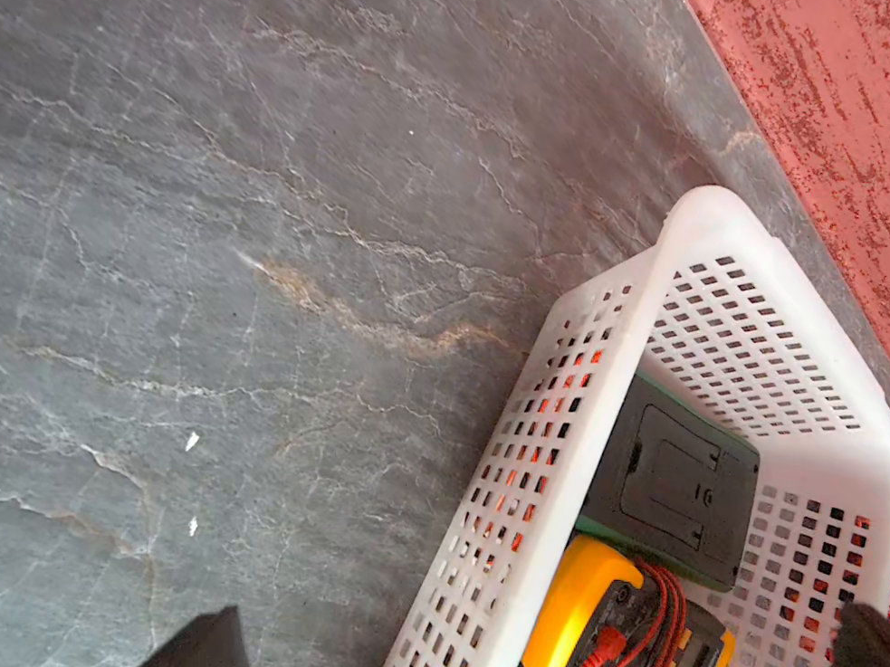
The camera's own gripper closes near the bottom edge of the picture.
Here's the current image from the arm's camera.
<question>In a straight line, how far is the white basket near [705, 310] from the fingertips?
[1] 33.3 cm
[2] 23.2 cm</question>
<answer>[2]</answer>
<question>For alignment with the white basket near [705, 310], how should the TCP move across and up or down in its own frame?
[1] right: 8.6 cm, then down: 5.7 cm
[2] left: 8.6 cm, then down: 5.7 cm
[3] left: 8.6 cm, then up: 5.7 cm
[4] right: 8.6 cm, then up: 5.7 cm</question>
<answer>[1]</answer>
